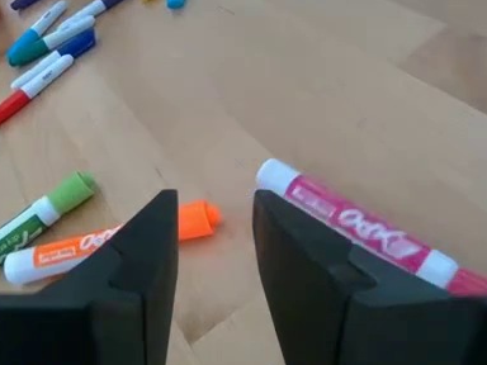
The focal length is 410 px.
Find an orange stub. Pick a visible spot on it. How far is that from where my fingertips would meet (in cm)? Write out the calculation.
Where the fingertips would meet: pixel (223, 214), depth ≈ 10.9 cm
Orange stub: pixel (199, 213), depth ≈ 21.0 cm
Forward = object depth - fingertip depth = 21.0 - 10.9 = 10.1 cm
Right of the fingertips ≈ -0.2 cm
Down from the fingertips ≈ 1.7 cm
Distance = sqrt(forward^2 + right^2 + down^2) = sqrt(10.1^2 + (-0.2)^2 + 1.7^2) = 10.2 cm
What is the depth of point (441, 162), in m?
0.202
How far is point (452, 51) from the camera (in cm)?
24.2
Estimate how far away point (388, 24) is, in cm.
27.1
